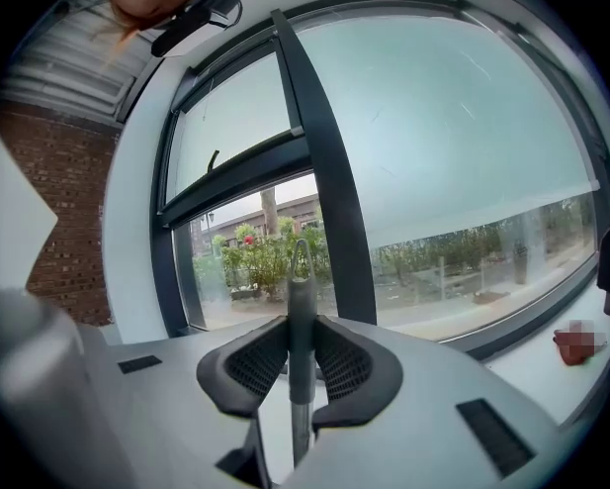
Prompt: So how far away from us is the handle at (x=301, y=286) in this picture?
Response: Looks like 10.6 cm.

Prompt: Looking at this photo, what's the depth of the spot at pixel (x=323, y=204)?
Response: The spot at pixel (x=323, y=204) sits about 30.3 cm away.

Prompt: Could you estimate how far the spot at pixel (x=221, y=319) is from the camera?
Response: 58.5 cm or so.

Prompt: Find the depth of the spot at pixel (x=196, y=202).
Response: I'd estimate 50.2 cm.

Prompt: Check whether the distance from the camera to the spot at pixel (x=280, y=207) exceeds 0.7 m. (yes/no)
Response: no

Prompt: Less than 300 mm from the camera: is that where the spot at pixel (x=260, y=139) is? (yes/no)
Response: no

